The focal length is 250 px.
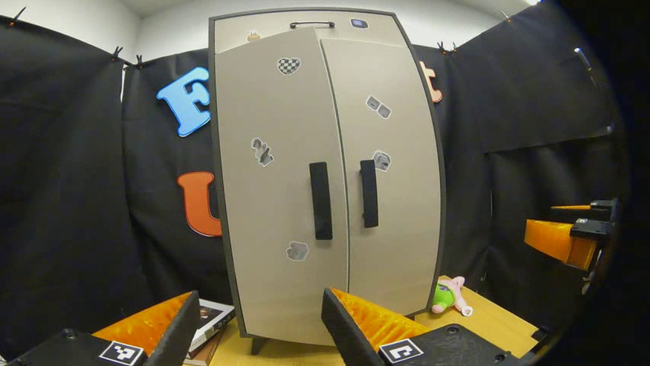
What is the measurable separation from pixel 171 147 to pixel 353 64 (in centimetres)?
84.7

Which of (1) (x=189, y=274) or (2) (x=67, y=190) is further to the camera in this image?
(1) (x=189, y=274)

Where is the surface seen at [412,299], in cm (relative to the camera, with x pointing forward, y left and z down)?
(51.2, -23.3, 31.1)

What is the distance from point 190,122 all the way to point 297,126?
0.73m

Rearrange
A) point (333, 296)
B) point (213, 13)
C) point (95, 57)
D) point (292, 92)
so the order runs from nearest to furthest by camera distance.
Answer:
point (333, 296)
point (292, 92)
point (95, 57)
point (213, 13)

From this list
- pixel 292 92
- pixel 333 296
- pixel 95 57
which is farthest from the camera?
pixel 95 57

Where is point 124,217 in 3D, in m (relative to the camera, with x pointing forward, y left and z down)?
(0.742, 0.804, 0.162)

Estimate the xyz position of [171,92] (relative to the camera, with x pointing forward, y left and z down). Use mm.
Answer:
(868, 660, -475)

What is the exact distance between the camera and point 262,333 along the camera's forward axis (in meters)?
0.47

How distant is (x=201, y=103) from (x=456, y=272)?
59.42 inches

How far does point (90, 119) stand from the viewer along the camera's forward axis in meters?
0.58

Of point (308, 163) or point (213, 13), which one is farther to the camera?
point (213, 13)

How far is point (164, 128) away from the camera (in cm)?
87.1

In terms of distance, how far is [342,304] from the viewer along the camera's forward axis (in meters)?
0.13

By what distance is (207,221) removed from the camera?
0.91 m

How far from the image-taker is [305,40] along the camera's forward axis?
0.40 meters

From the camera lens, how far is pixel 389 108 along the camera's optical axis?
453 mm

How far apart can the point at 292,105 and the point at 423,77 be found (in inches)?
13.25

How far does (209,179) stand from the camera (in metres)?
0.91

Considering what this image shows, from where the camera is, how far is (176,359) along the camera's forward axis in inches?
2.62

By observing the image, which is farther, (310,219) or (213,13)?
(213,13)

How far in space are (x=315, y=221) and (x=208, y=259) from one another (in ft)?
2.42

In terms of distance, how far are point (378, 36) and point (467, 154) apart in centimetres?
81.4
